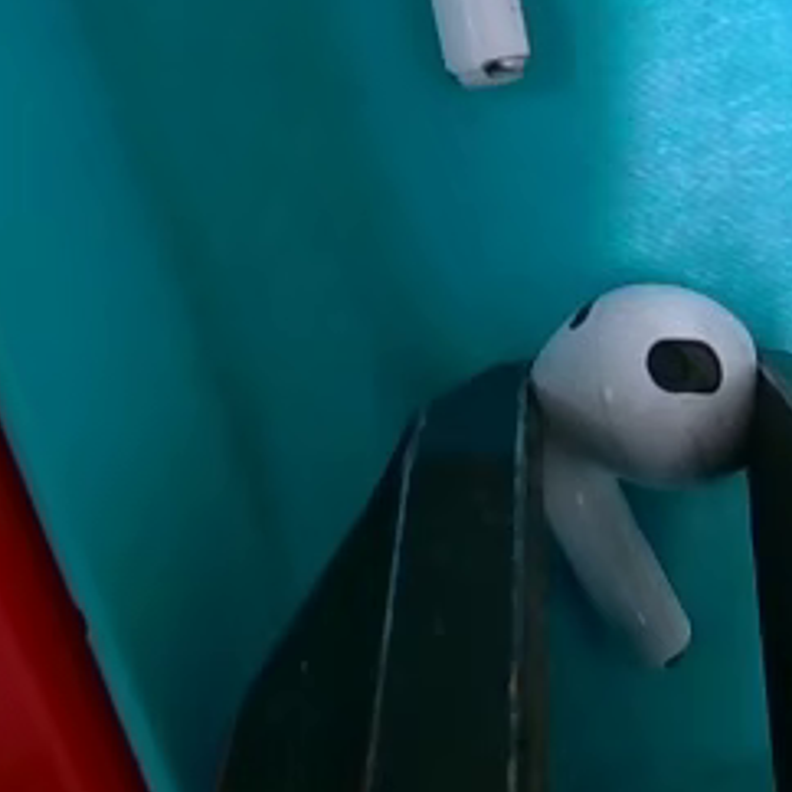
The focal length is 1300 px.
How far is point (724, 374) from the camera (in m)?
0.09
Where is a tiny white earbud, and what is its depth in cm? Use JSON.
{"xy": [646, 384], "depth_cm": 8.8}
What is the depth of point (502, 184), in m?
0.10
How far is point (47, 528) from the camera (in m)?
0.07
